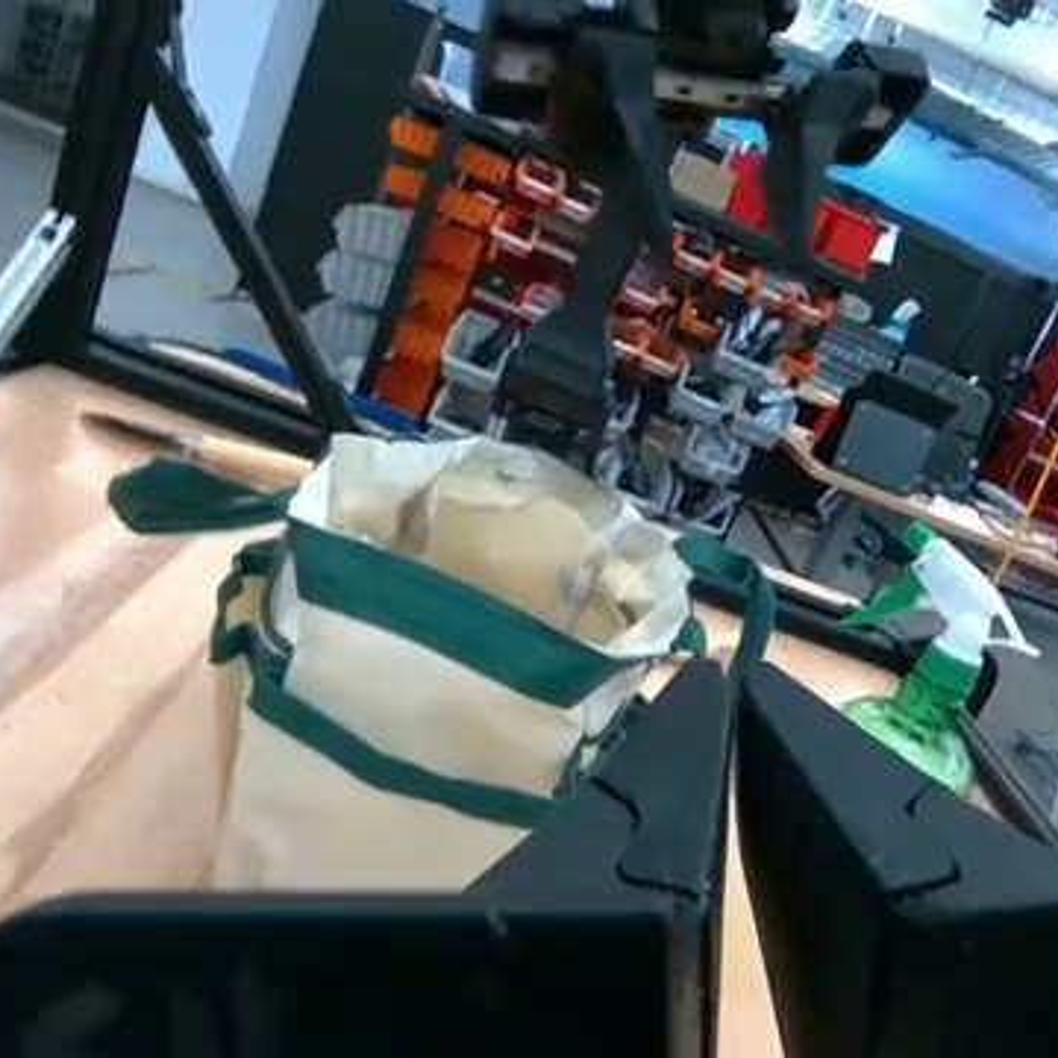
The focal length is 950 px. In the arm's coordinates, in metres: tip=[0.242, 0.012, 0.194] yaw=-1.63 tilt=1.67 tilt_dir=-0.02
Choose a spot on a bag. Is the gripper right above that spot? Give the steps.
Bag: at (395, 665)
Spot straight below the gripper: below the picture
Gap right in the picture ≈ -0.050 m
Gap up in the picture ≈ 0.128 m
Picture right, in the arm's axes = (cos(yaw), sin(yaw)) = (cos(-1.63), sin(-1.63)) = (-0.059, -0.998)
Picture up, in the arm's axes = (-sin(yaw), cos(yaw)) = (0.998, -0.059)
Move = gap right · picture right + gap up · picture up = -0.050 · (-0.059, -0.998) + 0.128 · (0.998, -0.059) = (0.131, 0.042) m
Goal = tip + move = (0.242, 0.012) + (0.131, 0.042) = (0.373, 0.054) m
Length of the move = √(0.131² + 0.042²) = 0.138 m
Lined up (within 0.02 m)? 0.138 ≥ 0.02, so no
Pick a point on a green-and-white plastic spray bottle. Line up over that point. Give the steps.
Green-and-white plastic spray bottle: at (941, 586)
Spot straight below the gripper: below the picture
Gap right in the picture ≈ 0.177 m
Gap up in the picture ≈ 0.366 m
Picture right, in the arm's axes = (cos(yaw), sin(yaw)) = (cos(-1.63), sin(-1.63)) = (-0.059, -0.998)
Picture up, in the arm's axes = (-sin(yaw), cos(yaw)) = (0.998, -0.059)
Move = gap right · picture right + gap up · picture up = 0.177 · (-0.059, -0.998) + 0.366 · (0.998, -0.059) = (0.355, -0.198) m
Goal = tip + move = (0.242, 0.012) + (0.355, -0.198) = (0.597, -0.186) m
Length of the move = √(0.355² + (-0.198)²) = 0.406 m
Lined up already (within 0.02 m)? 0.406 ≥ 0.02, so no
